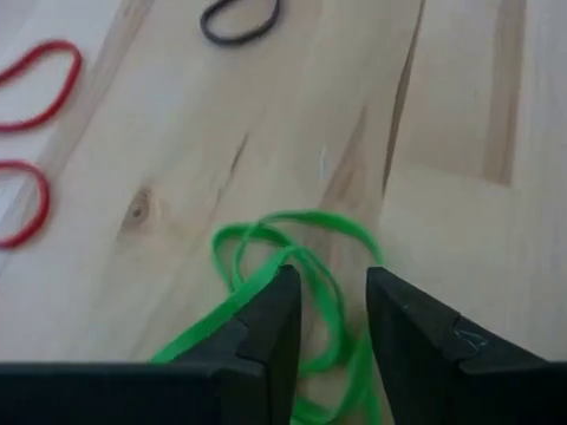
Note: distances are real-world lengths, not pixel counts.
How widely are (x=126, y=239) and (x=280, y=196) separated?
2.18 inches

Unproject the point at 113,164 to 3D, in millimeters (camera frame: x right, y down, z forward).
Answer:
(-64, -18, 147)

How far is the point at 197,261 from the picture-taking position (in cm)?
13.0

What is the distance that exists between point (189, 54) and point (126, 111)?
3.6 cm

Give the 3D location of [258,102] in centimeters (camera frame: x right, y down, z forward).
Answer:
(-1.0, -4.4, 15.4)

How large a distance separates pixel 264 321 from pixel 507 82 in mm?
142

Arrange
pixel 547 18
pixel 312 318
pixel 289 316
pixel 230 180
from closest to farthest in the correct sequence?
pixel 289 316 → pixel 312 318 → pixel 230 180 → pixel 547 18

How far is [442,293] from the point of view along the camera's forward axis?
12.0 cm

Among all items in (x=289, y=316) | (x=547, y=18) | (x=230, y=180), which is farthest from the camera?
(x=547, y=18)

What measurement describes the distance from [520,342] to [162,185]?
0.427 ft

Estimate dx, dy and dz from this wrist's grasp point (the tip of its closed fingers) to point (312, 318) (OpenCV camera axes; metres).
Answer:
(-0.006, 0.013, 0.011)

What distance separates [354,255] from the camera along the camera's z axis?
5.00 inches

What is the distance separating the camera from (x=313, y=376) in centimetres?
11.4

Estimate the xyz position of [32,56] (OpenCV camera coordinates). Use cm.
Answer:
(-10.9, -6.8, 17.0)

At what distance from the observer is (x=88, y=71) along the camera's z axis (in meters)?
0.166

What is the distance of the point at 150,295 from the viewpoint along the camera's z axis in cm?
12.6

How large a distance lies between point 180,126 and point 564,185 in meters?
0.144

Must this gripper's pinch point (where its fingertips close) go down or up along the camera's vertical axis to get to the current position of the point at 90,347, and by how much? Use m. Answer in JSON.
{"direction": "down", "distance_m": 0.022}

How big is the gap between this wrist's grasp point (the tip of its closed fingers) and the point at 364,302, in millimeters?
18

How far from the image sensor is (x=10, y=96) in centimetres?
16.3

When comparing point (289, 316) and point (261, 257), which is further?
point (261, 257)

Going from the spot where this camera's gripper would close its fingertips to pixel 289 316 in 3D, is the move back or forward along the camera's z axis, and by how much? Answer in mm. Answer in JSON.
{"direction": "back", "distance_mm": 32}

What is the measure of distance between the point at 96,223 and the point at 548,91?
18.0 cm

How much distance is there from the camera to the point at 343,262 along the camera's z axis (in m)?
0.126

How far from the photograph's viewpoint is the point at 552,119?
0.142m

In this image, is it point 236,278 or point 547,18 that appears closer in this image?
point 236,278

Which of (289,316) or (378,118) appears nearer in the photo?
(289,316)
